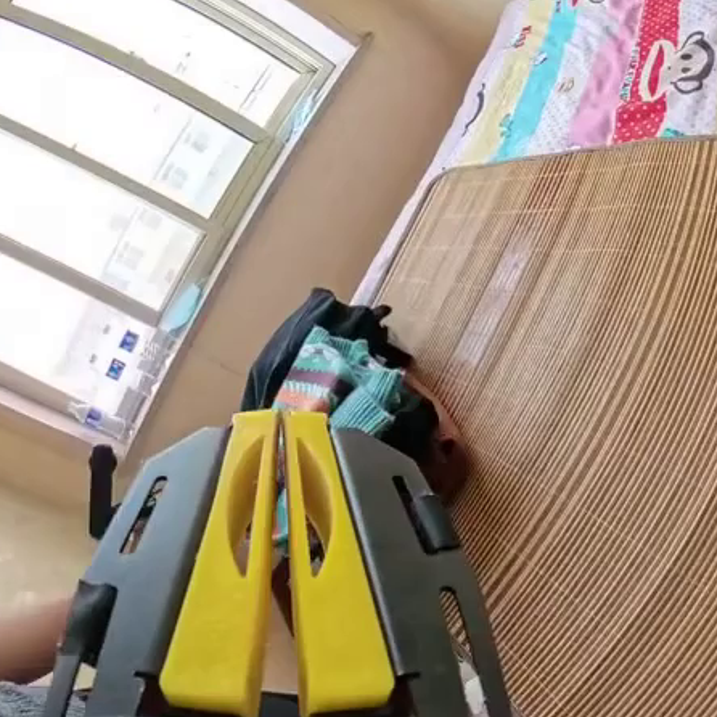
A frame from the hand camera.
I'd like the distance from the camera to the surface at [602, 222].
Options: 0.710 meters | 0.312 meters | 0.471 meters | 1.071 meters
0.710 meters
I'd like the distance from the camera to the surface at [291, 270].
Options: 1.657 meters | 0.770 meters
1.657 meters
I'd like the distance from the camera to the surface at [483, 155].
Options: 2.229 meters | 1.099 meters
1.099 meters
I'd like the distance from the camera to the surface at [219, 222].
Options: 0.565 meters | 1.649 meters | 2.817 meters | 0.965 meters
1.649 meters
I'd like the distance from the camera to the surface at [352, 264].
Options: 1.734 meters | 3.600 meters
1.734 meters
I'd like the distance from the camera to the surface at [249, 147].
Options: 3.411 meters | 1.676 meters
1.676 meters
